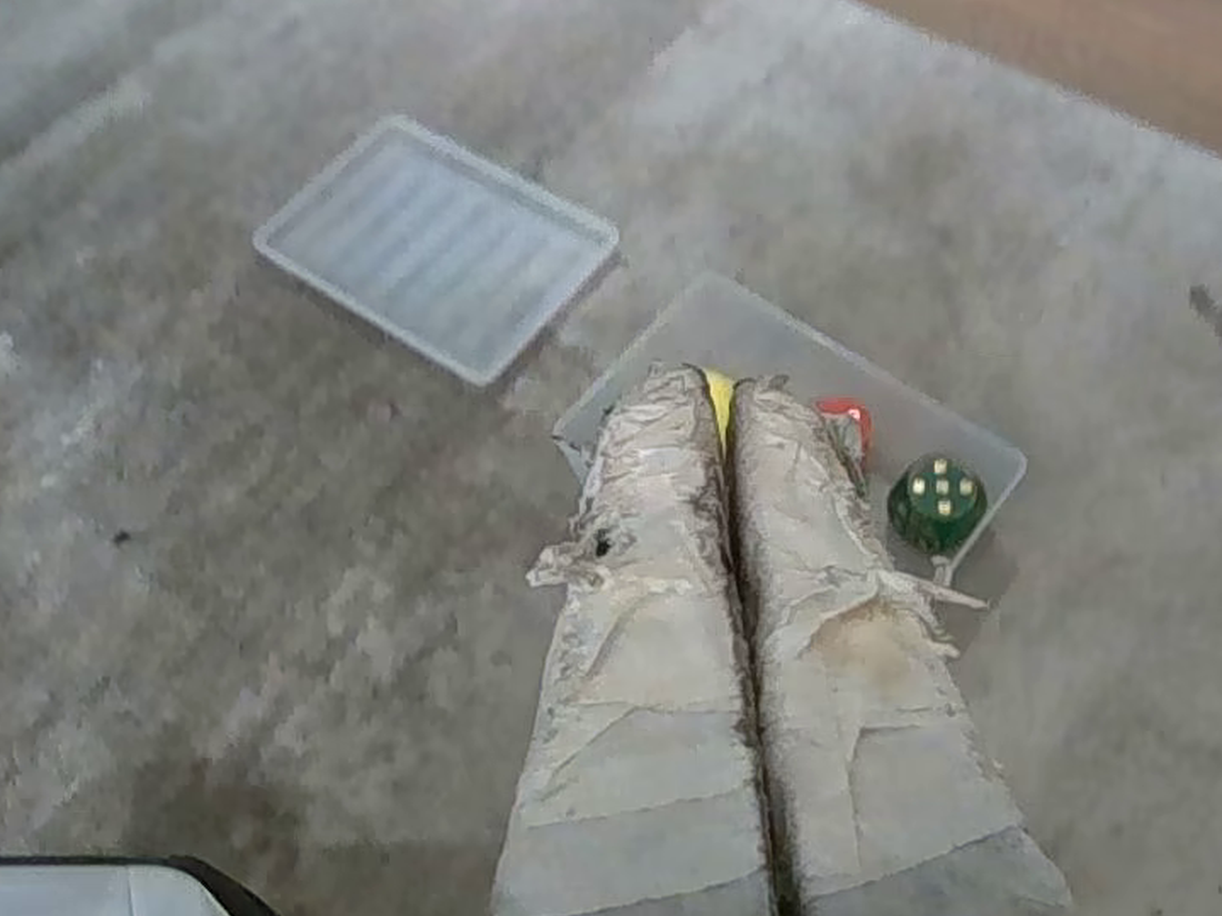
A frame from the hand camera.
Prompt: Next, the distance between the box and the green die. Report lengths in centimetres. Digits only.
Response: 5.5

Prompt: Planning a pinch grasp: is the green die narrower than the 5 cm finger gap? Write 1 for yes and 0 for no.
Response: 0

